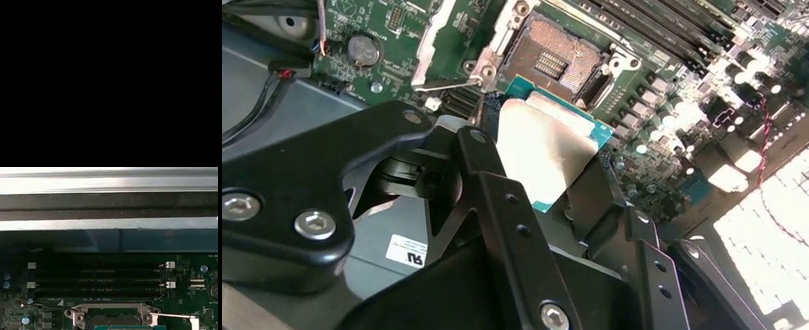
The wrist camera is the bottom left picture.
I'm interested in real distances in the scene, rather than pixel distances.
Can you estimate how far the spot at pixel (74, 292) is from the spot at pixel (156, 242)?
I get 106 millimetres.
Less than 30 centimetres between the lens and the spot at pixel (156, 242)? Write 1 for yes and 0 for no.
1
